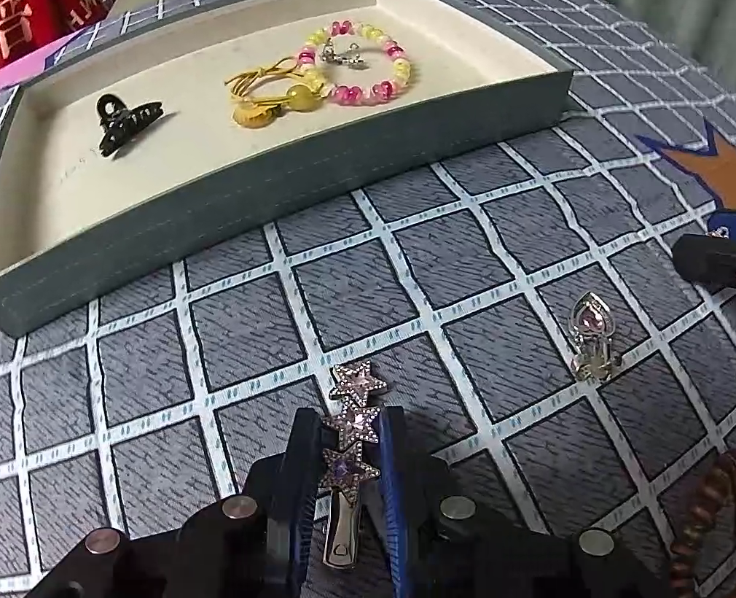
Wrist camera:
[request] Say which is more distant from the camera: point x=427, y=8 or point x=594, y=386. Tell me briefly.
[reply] Of point x=427, y=8 and point x=594, y=386, the one with the larger depth is point x=427, y=8.
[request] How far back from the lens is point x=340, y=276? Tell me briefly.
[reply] Relative to the camera, point x=340, y=276 sits at a depth of 6.3 inches.
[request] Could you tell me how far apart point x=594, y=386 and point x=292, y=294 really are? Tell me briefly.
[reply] Point x=292, y=294 lies at a distance from point x=594, y=386 of about 4.3 inches.
